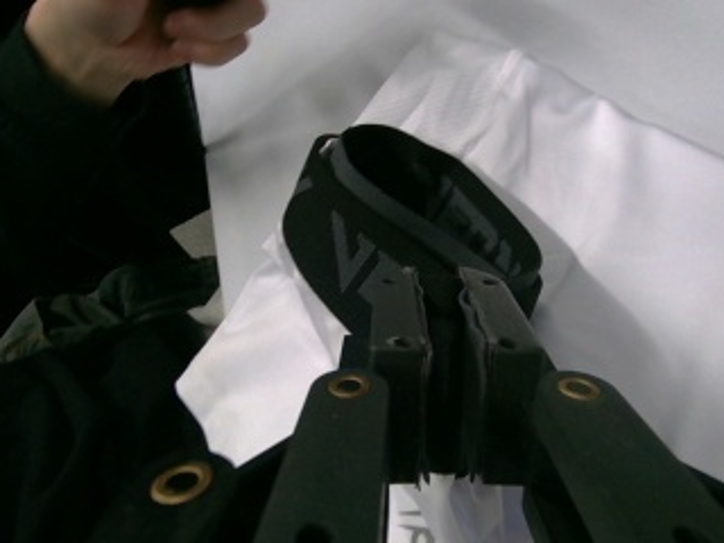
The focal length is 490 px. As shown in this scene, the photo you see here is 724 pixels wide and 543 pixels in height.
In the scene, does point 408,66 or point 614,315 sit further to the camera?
point 408,66

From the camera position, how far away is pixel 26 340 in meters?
0.510

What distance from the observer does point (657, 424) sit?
126 mm

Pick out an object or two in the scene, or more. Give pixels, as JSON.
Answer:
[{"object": "black fabric", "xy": [406, 216]}]

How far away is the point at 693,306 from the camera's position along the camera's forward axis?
0.443 feet

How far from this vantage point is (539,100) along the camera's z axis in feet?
0.628

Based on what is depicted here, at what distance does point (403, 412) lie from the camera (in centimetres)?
7.6

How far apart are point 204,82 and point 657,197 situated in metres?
0.442

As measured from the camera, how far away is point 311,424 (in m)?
0.061

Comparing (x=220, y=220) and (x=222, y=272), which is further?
(x=220, y=220)

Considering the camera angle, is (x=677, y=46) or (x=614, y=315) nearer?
(x=614, y=315)

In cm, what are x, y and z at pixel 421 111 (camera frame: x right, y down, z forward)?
(2.5, -6.6, 20.2)

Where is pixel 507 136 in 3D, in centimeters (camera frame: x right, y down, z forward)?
(5.9, -5.4, 19.4)

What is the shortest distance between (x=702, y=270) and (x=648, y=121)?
0.217 feet

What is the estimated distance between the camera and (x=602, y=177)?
0.173 meters

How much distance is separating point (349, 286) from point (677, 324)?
3.76 inches

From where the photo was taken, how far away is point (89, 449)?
305 mm

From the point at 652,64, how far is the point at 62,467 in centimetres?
37.2
